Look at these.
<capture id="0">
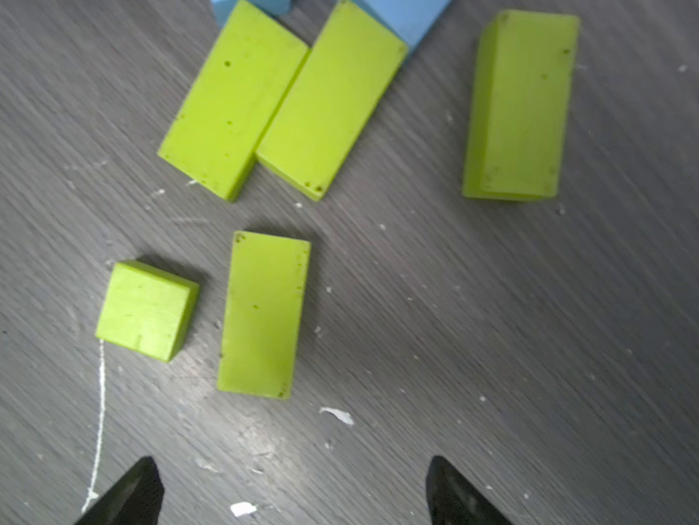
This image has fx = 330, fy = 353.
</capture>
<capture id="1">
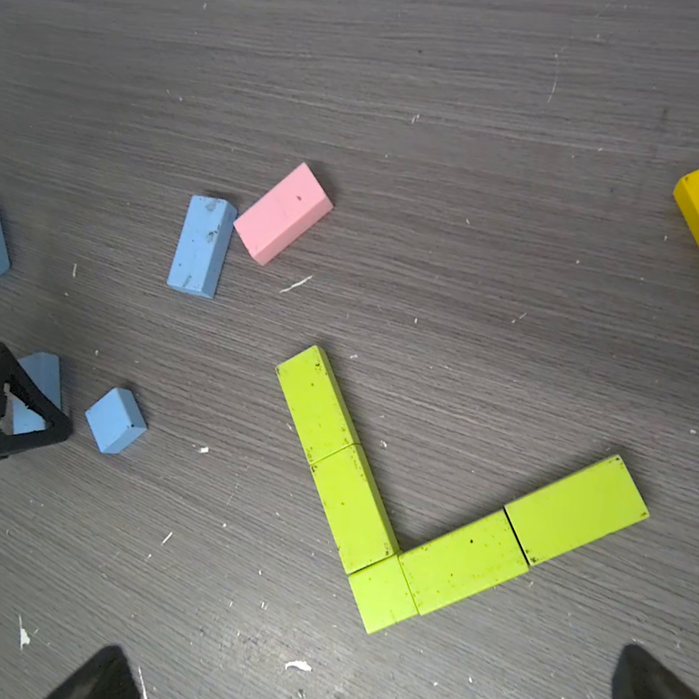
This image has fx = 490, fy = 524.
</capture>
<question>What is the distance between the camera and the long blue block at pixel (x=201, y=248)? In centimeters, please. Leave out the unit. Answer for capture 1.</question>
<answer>33.0</answer>
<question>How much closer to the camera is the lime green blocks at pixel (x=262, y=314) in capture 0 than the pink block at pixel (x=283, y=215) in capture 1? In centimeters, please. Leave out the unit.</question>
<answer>18.8</answer>
